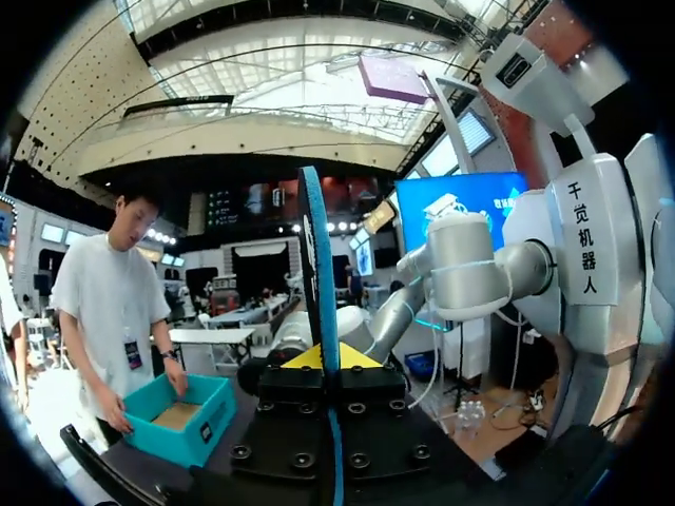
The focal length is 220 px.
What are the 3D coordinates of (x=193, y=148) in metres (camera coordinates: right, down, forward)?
(-4.180, -3.245, 5.000)

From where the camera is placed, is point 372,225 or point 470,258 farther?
point 372,225

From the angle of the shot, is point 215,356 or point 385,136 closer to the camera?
point 215,356

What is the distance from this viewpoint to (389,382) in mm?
75

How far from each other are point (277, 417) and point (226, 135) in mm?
7123

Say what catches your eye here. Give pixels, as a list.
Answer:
- insole (316, 253)

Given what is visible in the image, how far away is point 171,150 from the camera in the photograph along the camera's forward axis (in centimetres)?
464.5

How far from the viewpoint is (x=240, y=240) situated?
6392mm

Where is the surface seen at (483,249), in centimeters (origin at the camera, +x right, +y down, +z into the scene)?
(23.3, -1.4, 29.6)

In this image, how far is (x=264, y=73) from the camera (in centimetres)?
414.0

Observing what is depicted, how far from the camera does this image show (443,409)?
135.9cm

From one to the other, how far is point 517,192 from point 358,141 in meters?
5.728

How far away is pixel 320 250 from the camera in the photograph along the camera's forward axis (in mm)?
90

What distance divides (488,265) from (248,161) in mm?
6924

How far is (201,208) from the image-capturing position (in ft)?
20.470

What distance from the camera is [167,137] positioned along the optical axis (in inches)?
176.47

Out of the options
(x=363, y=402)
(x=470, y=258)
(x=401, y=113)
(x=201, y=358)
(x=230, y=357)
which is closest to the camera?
(x=363, y=402)

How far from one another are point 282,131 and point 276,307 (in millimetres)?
4937
